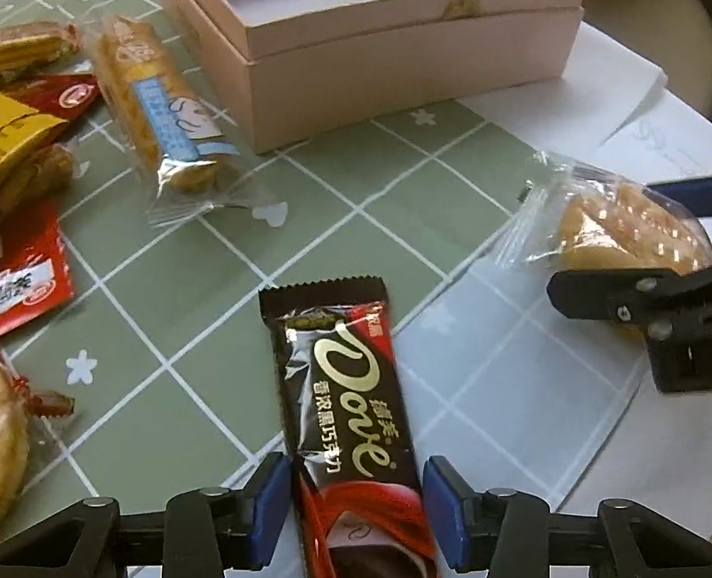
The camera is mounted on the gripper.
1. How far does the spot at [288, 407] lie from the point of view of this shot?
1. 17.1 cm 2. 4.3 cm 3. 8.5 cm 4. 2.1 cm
1.
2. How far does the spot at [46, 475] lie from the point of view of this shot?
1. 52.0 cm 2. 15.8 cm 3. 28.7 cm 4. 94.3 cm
2.
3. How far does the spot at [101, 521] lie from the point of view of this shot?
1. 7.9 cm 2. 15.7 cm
1.
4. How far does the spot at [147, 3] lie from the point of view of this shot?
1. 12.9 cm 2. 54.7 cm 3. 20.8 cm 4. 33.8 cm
4.
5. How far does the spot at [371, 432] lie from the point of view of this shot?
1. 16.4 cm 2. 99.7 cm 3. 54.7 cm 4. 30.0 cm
1.
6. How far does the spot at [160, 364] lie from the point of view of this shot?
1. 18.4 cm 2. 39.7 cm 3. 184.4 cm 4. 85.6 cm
1.
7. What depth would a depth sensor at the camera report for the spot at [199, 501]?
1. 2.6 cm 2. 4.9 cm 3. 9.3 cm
3.
